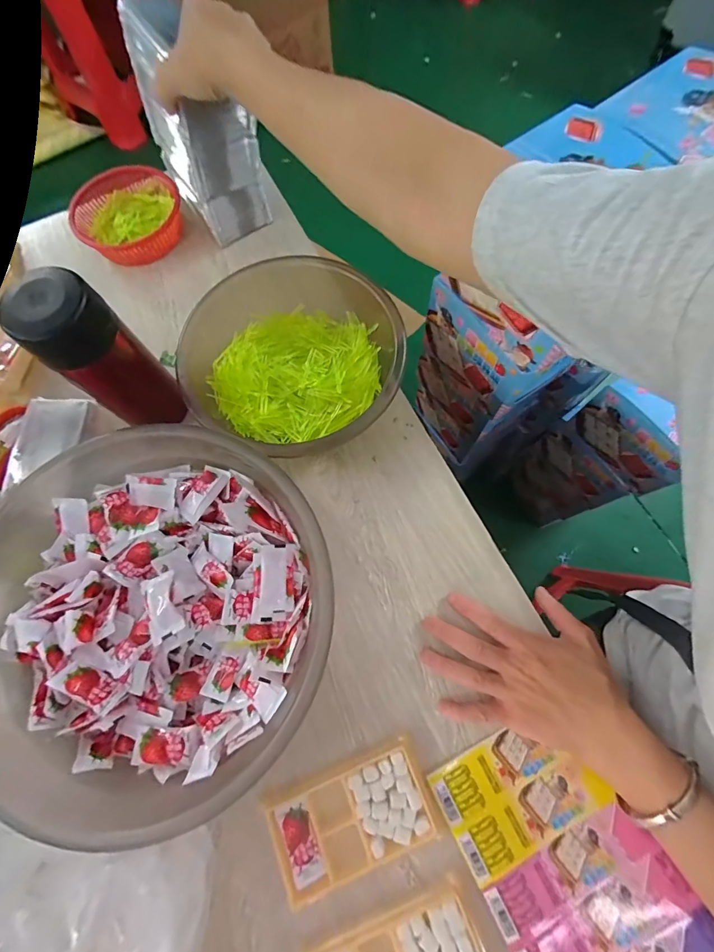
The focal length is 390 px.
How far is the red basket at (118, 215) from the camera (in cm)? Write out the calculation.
Opposite edges: (67, 217), (182, 217)
Real size ≈ 15.0 cm
Size in pixels = 182 − 67 = 115 px
Depth = focal length × real size ÷ size in pixels = 390 × 15.0 ÷ 115 = 50.9 cm
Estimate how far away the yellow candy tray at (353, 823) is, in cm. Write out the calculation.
Opposite edges: (276, 856), (429, 789)
Real size ≈ 13.7 cm
Size in pixels = √((429 − 276)² + (856 − 789)²) = 167 px
Depth = focal length × real size ÷ size in pixels = 390 × 13.7 ÷ 167 = 32.0 cm
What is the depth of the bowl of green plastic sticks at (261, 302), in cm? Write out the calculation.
Opposite edges: (175, 356), (406, 356)
Real size ≈ 24.5 cm
Size in pixels = 406 − 175 = 231 px
Depth = focal length × real size ÷ size in pixels = 390 × 24.5 ÷ 231 = 41.4 cm
